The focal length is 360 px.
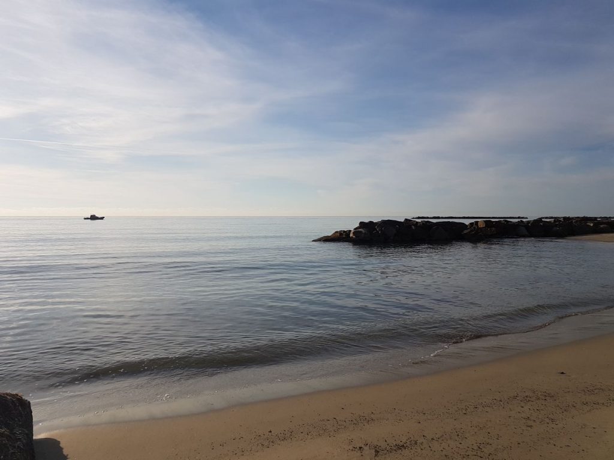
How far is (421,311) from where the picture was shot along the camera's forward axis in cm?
1171

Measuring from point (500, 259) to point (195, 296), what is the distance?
882 inches

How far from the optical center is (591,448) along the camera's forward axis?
13.3 feet

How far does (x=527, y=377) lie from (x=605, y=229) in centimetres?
6314

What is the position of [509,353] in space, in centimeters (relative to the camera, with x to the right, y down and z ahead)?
(434, 264, 779)

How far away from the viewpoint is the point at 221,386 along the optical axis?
6.35m

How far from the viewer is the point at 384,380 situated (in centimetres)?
640

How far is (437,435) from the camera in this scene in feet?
14.5

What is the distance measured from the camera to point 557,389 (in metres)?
5.74

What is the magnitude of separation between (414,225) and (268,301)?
121 ft

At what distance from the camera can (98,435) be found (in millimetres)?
4754

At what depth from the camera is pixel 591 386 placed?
5836 millimetres

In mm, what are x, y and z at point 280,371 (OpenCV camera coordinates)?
(-508, 2753, 7082)

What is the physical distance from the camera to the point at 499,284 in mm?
16625

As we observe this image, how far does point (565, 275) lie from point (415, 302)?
428 inches

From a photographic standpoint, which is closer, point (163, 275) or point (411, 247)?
point (163, 275)

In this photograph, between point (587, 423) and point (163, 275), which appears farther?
point (163, 275)

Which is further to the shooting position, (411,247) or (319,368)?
(411,247)

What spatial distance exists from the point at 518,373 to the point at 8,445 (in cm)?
736

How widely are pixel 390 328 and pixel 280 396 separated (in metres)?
4.92

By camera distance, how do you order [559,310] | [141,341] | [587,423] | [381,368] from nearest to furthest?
[587,423]
[381,368]
[141,341]
[559,310]

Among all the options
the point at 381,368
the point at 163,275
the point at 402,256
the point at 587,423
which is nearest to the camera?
the point at 587,423

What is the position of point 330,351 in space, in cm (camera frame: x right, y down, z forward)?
(54, 276, 823)
